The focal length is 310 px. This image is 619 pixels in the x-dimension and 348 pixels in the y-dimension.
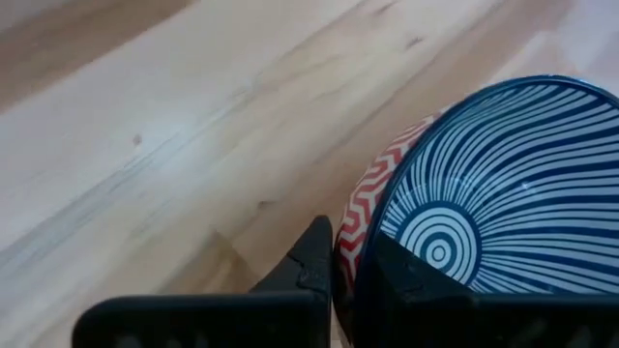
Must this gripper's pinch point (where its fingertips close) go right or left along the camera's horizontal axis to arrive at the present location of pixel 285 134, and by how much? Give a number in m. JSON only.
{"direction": "left", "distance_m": 0.024}

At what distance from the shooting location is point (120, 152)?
5.68 inches

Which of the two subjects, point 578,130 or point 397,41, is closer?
point 578,130

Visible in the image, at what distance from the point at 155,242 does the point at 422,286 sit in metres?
0.128

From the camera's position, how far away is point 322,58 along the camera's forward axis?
178 millimetres

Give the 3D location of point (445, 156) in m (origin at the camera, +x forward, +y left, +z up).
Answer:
(0.127, -0.054, 0.009)

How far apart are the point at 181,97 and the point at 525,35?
0.243m

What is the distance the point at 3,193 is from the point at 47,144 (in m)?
0.026

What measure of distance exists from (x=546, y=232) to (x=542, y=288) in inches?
0.95

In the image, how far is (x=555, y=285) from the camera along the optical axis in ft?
0.432

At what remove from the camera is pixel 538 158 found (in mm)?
131

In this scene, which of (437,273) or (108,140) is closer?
(437,273)

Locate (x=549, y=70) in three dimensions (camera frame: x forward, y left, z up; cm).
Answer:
(23.3, -17.9, 8.1)

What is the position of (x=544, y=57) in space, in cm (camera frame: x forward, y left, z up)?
(23.2, -17.4, 9.0)

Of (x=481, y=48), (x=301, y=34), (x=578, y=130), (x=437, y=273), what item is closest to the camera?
(x=437, y=273)

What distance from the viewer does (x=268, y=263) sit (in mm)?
162

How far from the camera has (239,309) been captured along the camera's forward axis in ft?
0.114

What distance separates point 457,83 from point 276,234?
154 millimetres

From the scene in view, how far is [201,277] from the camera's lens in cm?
15.2

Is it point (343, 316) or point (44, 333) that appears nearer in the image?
point (343, 316)

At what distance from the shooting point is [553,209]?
0.440ft

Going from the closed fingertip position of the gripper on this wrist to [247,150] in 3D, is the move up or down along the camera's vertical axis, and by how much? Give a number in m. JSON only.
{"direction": "up", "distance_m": 0.033}

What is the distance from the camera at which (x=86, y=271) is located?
0.137 m

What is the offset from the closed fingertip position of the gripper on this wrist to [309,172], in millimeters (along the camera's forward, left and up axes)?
(63, 12, 22)

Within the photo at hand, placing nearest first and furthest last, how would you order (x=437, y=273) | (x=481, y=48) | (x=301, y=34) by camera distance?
(x=437, y=273), (x=301, y=34), (x=481, y=48)

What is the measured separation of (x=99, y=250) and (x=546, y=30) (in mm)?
324

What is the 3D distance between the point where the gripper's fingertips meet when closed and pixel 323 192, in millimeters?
66
